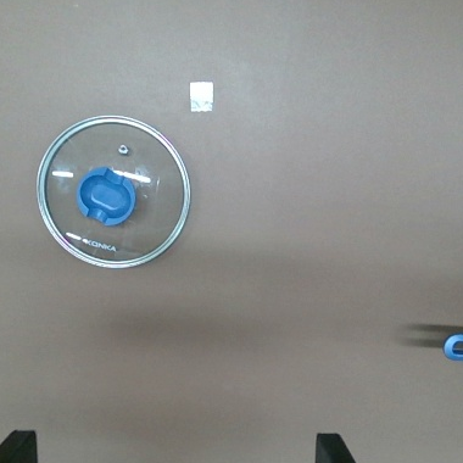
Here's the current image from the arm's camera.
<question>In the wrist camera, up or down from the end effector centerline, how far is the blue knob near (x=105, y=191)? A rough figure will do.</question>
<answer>Up 11 centimeters.</answer>
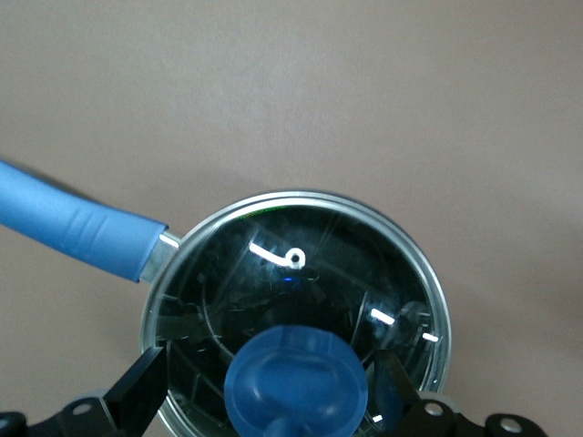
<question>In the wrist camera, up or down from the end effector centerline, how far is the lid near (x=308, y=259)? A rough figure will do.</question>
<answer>Up 4 centimeters.</answer>
